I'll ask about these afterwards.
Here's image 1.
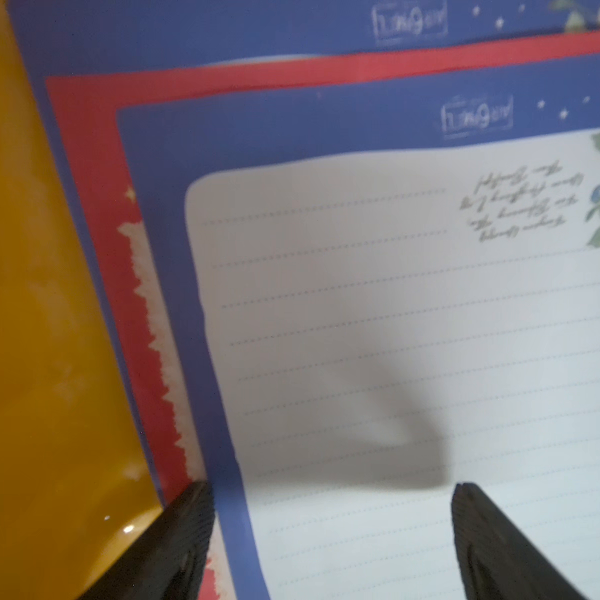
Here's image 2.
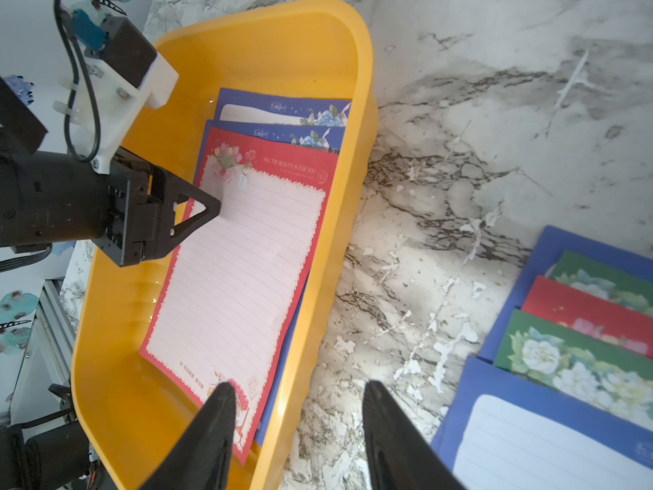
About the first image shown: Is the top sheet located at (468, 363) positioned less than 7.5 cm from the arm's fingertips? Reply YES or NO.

YES

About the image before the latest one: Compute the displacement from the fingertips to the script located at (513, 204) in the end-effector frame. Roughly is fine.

It's 4 cm right, 7 cm up and 2 cm forward.

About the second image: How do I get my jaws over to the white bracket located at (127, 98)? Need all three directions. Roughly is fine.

Approximately 10 cm left, 9 cm up and 13 cm forward.

